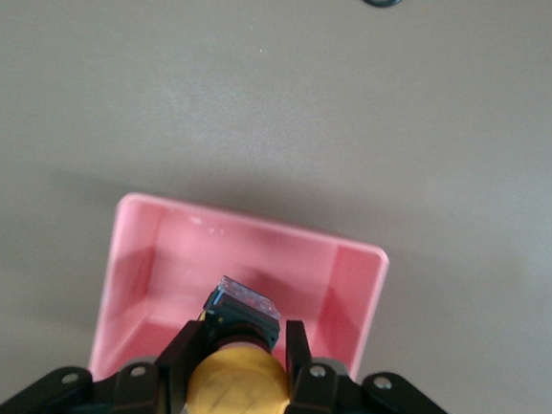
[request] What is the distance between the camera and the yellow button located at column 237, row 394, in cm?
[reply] 13.2 cm
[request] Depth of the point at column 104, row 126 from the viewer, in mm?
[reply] 249 mm
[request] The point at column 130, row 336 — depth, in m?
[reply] 0.241 m
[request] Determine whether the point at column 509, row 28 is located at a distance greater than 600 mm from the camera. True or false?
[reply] False
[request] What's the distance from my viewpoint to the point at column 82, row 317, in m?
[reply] 0.265 m
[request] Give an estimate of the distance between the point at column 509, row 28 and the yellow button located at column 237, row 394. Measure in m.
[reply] 0.294 m
